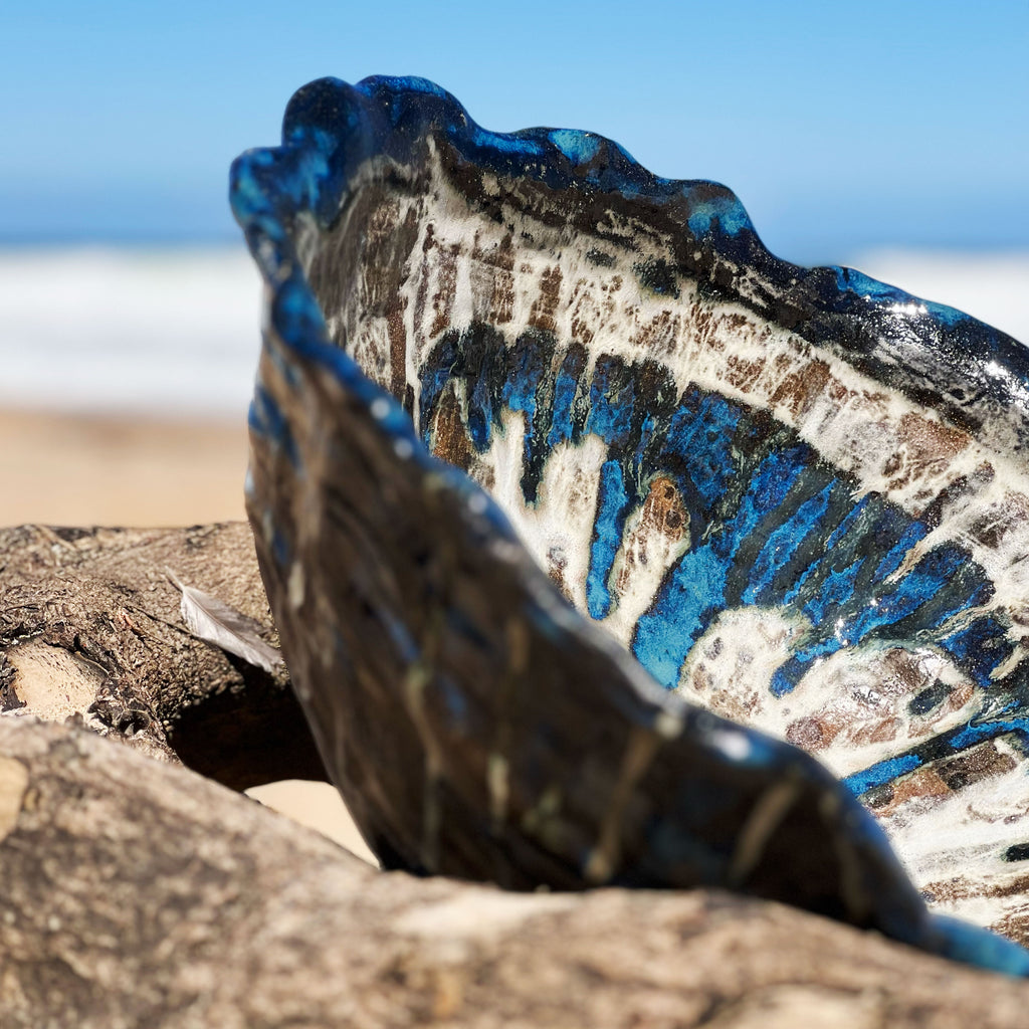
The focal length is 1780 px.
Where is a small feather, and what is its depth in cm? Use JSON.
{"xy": [224, 627], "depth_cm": 49.6}
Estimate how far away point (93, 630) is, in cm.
46.0
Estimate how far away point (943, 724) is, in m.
0.461
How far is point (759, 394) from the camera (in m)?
0.476
